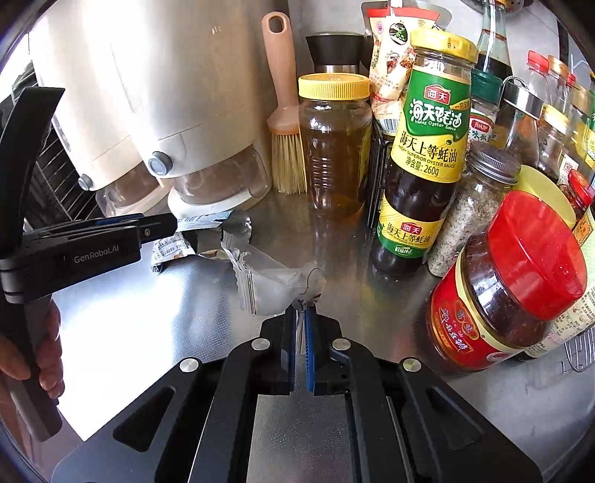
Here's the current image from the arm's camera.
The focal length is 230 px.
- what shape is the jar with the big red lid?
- It's a rounded, cylindrical jar.
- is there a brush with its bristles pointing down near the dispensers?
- Yes, there's a brush with its bristles down beside the dispensers.
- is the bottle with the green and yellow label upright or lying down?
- It's standing upright.
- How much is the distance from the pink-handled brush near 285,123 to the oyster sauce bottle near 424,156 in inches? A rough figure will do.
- about 6 inches
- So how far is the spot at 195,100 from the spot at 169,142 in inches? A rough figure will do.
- about 2 inches
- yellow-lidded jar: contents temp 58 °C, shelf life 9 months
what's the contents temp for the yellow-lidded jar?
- 58 °C
